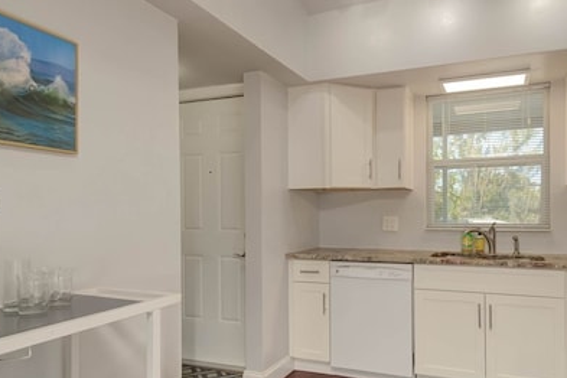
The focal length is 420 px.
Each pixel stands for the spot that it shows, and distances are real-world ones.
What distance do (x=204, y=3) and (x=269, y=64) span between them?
798 millimetres

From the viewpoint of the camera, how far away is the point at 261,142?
298 cm

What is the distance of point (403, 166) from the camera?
3190 mm

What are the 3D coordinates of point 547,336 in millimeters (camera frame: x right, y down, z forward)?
(1656, 926, 2434)

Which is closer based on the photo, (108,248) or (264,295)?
(108,248)

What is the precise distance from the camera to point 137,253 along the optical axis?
199 centimetres

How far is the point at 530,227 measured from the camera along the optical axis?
9.88 feet

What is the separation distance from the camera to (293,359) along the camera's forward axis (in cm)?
325

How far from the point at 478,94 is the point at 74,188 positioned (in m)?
2.92

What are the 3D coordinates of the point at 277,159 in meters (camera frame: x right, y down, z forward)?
(-0.03, -0.22, 3.17)

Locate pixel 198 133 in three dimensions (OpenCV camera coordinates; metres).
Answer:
(-0.68, -0.45, 3.48)

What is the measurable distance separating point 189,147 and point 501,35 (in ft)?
8.01

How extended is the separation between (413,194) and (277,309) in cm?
147

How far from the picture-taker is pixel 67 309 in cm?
134

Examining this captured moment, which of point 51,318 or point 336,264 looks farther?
point 336,264

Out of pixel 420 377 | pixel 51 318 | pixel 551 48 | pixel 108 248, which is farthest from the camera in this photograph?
pixel 420 377

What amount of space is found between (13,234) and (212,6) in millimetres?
1386

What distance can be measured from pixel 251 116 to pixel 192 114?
0.71m

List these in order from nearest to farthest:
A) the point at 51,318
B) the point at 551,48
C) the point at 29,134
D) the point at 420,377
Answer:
the point at 51,318
the point at 29,134
the point at 551,48
the point at 420,377

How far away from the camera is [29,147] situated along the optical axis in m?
1.55

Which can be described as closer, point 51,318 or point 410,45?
point 51,318

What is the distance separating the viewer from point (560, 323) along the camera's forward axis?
240cm

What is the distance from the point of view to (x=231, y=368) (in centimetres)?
330
